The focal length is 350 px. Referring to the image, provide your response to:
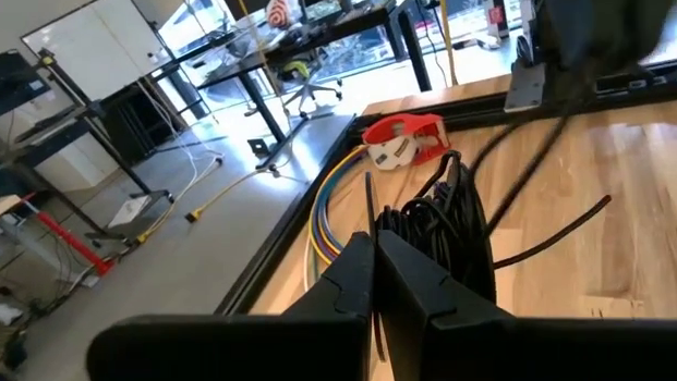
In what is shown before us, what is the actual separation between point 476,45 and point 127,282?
3.313 meters

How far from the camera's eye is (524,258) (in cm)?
35.3

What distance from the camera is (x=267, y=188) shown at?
2661 mm

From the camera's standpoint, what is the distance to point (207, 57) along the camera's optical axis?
267.7 centimetres

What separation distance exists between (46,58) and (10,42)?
1640 mm

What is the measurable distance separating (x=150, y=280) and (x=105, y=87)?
234.7cm

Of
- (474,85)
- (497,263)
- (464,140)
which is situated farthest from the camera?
(474,85)

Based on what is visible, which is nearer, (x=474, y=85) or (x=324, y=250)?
(x=324, y=250)

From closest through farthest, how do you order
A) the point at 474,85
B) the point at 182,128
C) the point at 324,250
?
the point at 324,250 → the point at 474,85 → the point at 182,128

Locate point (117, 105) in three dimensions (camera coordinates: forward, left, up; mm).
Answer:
(3968, 2514, 971)

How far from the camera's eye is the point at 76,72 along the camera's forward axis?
3.398m

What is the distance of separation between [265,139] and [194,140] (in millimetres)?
1642

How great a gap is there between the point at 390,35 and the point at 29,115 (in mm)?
3094

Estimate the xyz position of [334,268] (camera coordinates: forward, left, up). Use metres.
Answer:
(0.080, 0.001, -0.018)

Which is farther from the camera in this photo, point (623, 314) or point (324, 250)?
point (324, 250)

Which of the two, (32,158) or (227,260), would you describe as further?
(32,158)

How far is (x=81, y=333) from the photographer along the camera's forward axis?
2148 mm

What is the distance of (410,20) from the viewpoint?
1.915 meters

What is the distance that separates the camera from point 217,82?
2.477 meters

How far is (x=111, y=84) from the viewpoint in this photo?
140.97 inches

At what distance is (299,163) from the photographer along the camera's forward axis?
2.778m

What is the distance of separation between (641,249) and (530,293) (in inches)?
4.08

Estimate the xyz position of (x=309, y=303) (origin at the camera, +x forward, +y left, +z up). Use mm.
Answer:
(64, 5, -20)
